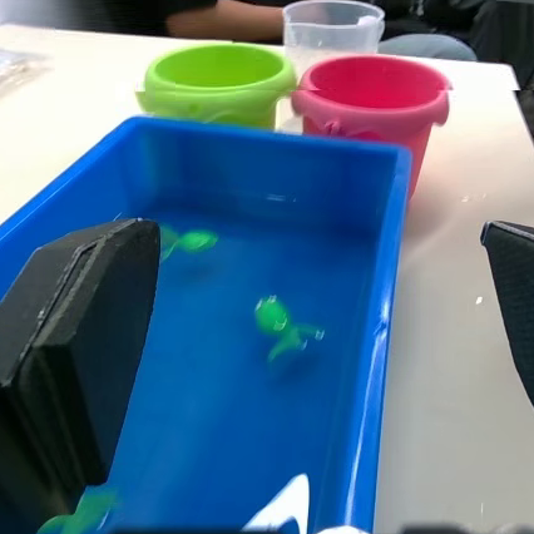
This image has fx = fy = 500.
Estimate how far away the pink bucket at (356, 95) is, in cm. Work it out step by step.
True size ≈ 10.9 cm
Endpoints: (310, 68), (427, 136)
Size in the image = sqrt((427 - 310)^2 + (136 - 68)^2) = 135 px
Distance = focal length * true size / size in the image = 500 * 10.9 / 135 = 40.4 cm
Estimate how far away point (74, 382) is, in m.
0.060
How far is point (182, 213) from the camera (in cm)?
36.6
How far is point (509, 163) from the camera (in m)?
0.460
